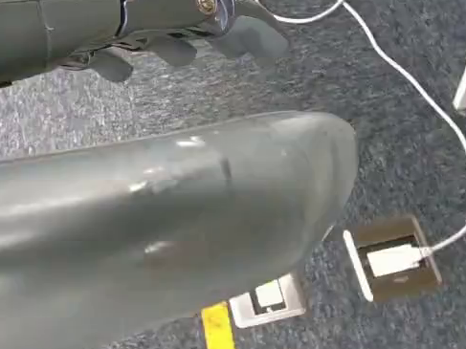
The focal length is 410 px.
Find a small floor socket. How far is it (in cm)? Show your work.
Position in the image: (395, 273)
Endpoints: (380, 220), (403, 295)
Size in the image = sqrt((403 - 380)^2 + (295 - 220)^2) = 78 px
Actual size: about 12.1 cm
Depth = focal length * actual size / size in the image = 410 * 12.1 / 78 = 63.6 cm
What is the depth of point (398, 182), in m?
0.703
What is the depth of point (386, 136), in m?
0.733
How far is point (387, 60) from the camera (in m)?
0.779
